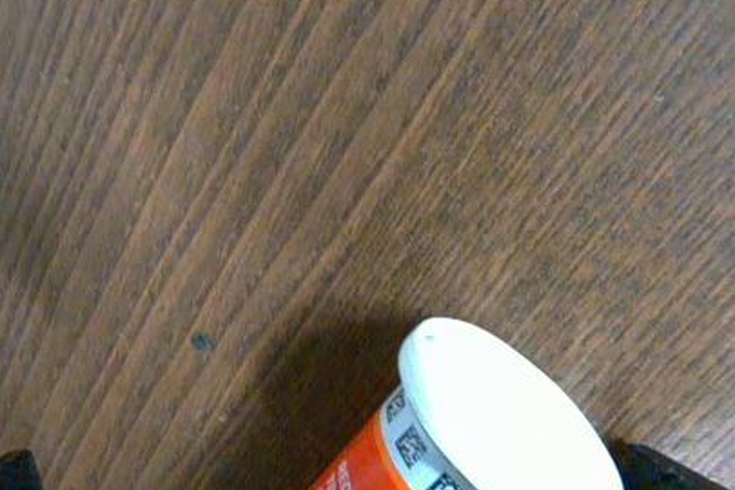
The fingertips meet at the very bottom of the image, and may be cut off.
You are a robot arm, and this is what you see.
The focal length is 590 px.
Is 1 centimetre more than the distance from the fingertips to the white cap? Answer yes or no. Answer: No.
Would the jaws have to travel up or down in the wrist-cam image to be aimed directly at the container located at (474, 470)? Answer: Up.
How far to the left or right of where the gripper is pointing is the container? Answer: Right 1.8 centimetres.
